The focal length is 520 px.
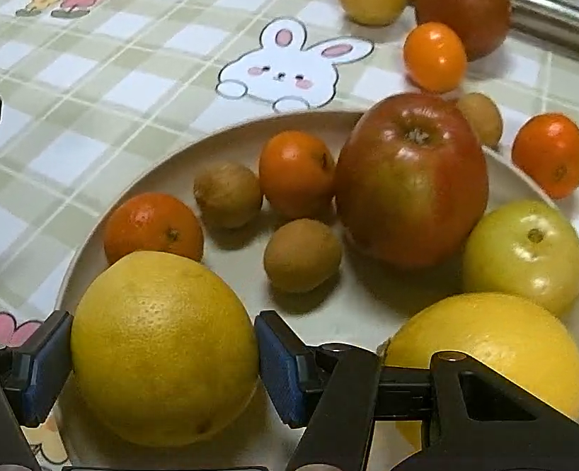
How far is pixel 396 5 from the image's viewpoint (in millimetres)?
315

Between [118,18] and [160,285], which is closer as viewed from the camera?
[160,285]

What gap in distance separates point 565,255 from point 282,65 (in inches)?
8.08

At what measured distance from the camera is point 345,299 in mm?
204

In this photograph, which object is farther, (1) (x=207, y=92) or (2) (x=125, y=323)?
(1) (x=207, y=92)

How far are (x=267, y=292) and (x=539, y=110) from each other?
0.195m

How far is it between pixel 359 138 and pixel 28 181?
6.90 inches

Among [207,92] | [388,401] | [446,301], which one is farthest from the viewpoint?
[207,92]

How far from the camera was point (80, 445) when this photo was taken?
14.3 centimetres

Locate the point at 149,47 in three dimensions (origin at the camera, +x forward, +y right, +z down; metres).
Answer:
(0.330, -0.090, -0.126)

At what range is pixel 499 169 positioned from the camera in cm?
21.5

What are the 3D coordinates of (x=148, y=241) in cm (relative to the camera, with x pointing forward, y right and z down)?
(18.6, -5.0, 0.2)

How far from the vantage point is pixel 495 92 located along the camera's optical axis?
290 millimetres

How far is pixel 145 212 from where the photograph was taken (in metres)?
0.188

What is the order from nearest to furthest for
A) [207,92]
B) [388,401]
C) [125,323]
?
[388,401] < [125,323] < [207,92]

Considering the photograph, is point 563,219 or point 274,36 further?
point 274,36

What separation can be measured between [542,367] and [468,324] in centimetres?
2.6

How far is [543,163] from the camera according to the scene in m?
0.218

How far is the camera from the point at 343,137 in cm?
23.8

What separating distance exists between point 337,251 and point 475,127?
0.105m

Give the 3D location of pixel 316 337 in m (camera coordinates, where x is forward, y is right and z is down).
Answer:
(0.196, 0.011, 0.038)

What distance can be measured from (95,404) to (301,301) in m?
0.103

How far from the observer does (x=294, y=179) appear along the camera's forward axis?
0.673 ft
